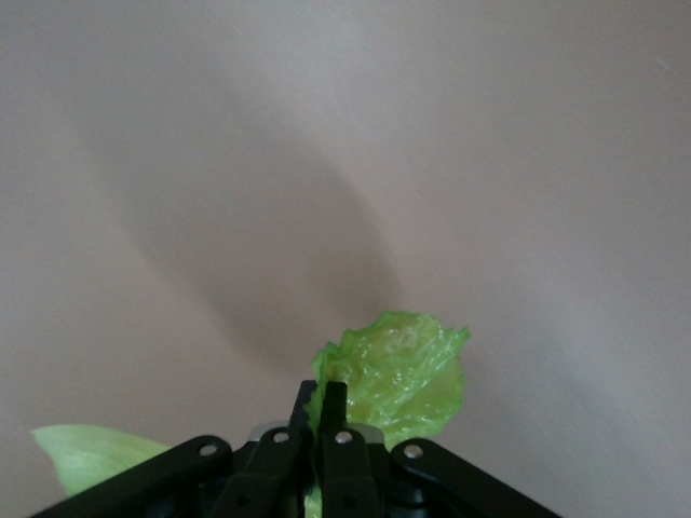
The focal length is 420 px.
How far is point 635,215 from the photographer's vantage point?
0.249 metres

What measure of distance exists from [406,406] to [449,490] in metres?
0.071

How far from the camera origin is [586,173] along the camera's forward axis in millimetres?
248

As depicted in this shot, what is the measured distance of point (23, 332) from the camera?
31.3cm

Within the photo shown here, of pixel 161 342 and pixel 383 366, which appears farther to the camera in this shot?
pixel 161 342

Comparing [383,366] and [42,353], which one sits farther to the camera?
[42,353]

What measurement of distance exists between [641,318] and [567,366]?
5.4cm

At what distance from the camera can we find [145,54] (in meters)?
0.264

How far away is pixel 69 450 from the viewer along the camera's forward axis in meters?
0.169

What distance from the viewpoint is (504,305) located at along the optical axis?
10.55 inches

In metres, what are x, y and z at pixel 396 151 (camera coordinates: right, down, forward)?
(0.029, -0.069, 0.257)

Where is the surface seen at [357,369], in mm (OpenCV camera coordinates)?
(4, 42, 166)

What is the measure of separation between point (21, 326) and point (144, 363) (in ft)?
0.327

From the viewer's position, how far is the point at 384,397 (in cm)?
16.4

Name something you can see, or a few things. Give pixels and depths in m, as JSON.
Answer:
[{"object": "lettuce", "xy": [401, 368], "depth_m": 0.164}]

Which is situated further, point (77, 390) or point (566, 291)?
point (77, 390)

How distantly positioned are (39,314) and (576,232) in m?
0.377

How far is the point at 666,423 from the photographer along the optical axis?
10.65 inches
